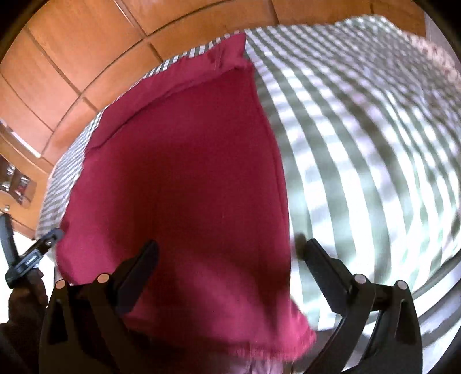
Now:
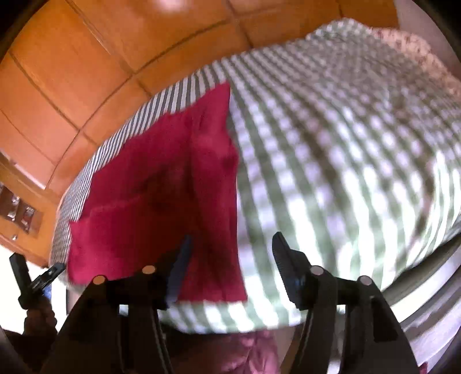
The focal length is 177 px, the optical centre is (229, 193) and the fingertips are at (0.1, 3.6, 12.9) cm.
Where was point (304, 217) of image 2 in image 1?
[359, 197]
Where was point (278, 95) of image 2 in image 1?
[313, 65]
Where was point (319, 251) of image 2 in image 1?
[373, 240]
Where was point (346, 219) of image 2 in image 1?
[402, 206]
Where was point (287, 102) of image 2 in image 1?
[324, 73]
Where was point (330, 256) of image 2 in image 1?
[385, 246]
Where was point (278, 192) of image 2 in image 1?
[329, 164]
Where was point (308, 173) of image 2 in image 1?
[361, 147]
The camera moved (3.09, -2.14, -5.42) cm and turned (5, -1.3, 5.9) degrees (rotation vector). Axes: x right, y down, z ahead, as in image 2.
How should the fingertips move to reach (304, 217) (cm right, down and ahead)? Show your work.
Same point in image 1: (359, 197)
Lens distortion: too large to triangulate
Estimated depth: about 16.2 cm
Right of the camera: about 7.4 cm
Down from the camera: about 2.4 cm
Offset = (right, down, depth) - fingertips = (7.4, 2.4, 16.2) - (0.1, 3.6, 12.9) = (7.3, -1.2, 3.3) cm
Between the fingers? no
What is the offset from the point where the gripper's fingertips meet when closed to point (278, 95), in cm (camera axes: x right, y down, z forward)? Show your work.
Same point in image 1: (313, 65)
Lens distortion: too large to triangulate
Estimated depth: about 26.7 cm
Right of the camera: about 8.6 cm
Down from the camera: about -17.3 cm
Offset = (right, down, depth) - fingertips = (8.6, -17.3, 26.7) - (0.1, 3.6, 12.9) = (8.5, -20.9, 13.8) cm
Between the fingers? no
